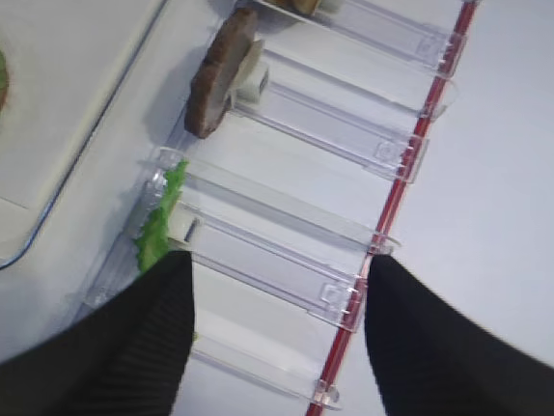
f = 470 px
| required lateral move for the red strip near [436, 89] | right |
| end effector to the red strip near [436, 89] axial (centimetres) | 28.2 |
